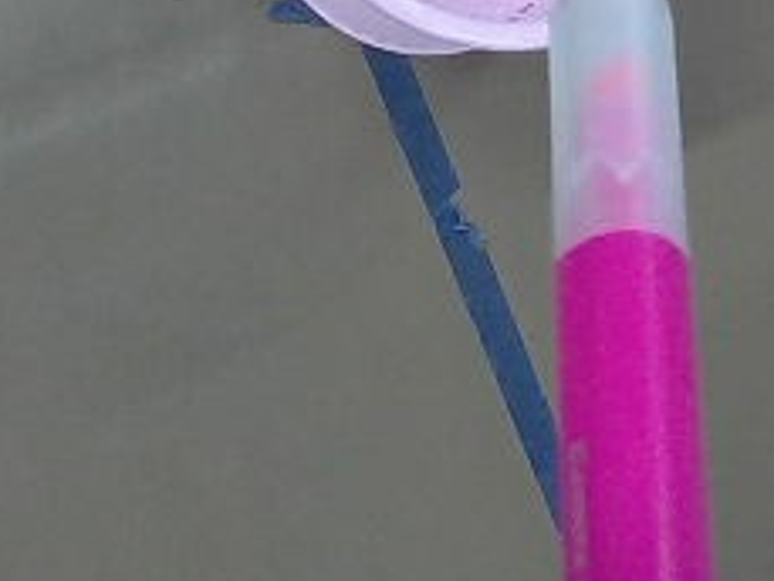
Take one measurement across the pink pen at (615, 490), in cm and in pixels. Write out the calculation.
Physical size ~ 1.5 cm
Endpoints: (561, 493), (706, 486)
Apparent size = sqrt((706 - 561)**2 + (493 - 486)**2) = 145 px
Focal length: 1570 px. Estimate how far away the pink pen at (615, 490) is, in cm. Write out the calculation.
Distance from the camera = focal length * physical size / apparent size = 1570 * 1.5 / 145 = 16.2 cm
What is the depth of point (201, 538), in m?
0.38
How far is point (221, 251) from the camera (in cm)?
38.1
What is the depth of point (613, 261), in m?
0.17
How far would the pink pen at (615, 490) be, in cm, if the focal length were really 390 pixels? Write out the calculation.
Distance from the camera = focal length * physical size / apparent size = 390 * 1.5 / 145 = 4.0 cm
